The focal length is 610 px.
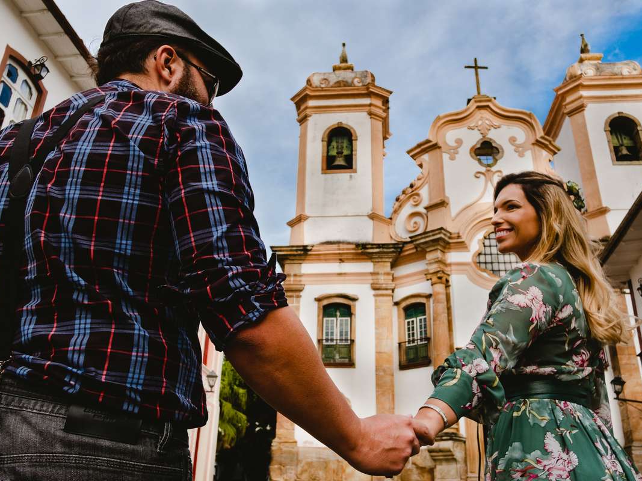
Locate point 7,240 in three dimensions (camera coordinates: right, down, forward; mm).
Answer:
(-802, 1, 1560)

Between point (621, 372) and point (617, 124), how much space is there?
10.1 meters

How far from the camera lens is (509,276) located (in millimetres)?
2671

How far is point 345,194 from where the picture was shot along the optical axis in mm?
22677

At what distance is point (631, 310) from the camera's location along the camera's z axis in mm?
18567

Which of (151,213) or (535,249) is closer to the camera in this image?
(151,213)

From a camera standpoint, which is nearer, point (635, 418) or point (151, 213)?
point (151, 213)

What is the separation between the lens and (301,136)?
79.8ft

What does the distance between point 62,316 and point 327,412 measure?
2.27ft

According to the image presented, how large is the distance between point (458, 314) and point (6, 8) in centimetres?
1483

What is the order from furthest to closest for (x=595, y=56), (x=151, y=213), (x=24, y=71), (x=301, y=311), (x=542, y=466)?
(x=595, y=56)
(x=301, y=311)
(x=24, y=71)
(x=542, y=466)
(x=151, y=213)

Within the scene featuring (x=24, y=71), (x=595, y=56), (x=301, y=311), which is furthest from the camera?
(x=595, y=56)

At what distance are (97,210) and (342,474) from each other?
18.2 metres

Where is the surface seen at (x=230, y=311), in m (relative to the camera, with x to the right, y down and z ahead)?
(-0.22, 0.17, 1.46)

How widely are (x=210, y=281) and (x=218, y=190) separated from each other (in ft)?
0.82

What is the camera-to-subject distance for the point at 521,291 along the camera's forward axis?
8.47 ft

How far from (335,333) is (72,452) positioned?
19372 mm

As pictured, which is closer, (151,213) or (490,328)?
(151,213)

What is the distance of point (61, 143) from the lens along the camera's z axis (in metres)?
1.66

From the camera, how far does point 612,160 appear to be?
874 inches

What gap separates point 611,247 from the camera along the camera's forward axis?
47.8 ft

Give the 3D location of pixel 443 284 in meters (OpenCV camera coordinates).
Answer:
(3.98, 1.42, 19.94)

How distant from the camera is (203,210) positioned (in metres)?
1.54
